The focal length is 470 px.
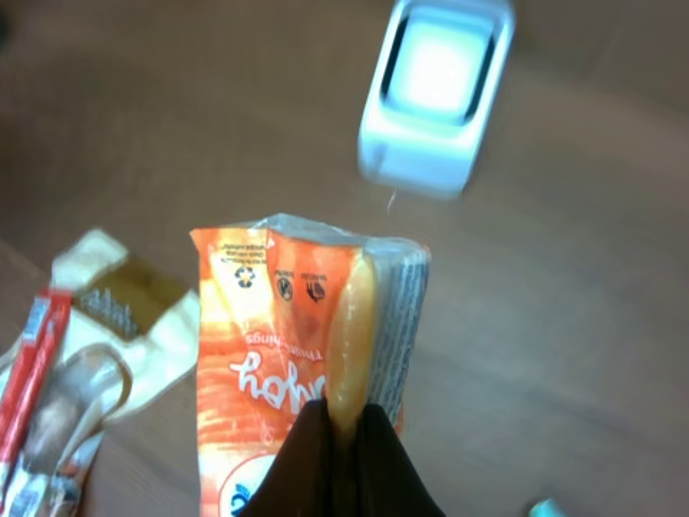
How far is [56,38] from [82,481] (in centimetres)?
43.9

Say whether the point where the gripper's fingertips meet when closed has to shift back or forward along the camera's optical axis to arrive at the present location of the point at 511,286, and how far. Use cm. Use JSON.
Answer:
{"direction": "forward", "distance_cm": 26.5}

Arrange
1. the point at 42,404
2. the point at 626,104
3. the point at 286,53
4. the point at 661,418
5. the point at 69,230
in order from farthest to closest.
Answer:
the point at 286,53 > the point at 69,230 > the point at 626,104 > the point at 42,404 > the point at 661,418

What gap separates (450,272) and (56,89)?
430 millimetres

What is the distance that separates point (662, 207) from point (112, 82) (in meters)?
0.514

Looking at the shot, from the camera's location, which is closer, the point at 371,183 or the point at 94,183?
the point at 371,183

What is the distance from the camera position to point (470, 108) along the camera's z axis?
33.0cm

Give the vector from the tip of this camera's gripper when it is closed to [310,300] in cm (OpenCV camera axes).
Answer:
(-0.8, -2.6, 0.1)

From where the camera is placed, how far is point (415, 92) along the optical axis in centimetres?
33.7

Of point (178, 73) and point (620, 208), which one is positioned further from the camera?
point (178, 73)

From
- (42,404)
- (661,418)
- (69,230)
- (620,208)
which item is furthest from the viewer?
(69,230)

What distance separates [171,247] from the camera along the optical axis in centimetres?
40.4

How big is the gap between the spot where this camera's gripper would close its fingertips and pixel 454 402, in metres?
0.267

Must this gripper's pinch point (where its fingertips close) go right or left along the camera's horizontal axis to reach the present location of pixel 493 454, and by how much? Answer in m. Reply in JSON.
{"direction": "right", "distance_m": 0.104}

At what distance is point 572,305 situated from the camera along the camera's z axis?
1.148ft

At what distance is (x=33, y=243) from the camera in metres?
0.421

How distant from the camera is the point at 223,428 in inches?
4.19

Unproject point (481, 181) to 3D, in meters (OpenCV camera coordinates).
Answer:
(0.115, -0.064, 0.388)

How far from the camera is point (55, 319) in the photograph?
0.360m

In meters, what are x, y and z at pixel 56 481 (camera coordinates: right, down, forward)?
(-0.202, 0.157, 0.328)

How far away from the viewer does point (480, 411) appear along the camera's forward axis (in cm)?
33.6

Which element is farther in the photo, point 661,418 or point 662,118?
point 662,118

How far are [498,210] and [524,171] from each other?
42 mm

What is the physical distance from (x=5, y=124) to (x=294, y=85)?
29.5cm

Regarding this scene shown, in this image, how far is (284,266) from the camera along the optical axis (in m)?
0.100

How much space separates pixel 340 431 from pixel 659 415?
33.5 cm

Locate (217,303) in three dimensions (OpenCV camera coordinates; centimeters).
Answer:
(-2.9, 1.0, 10.9)
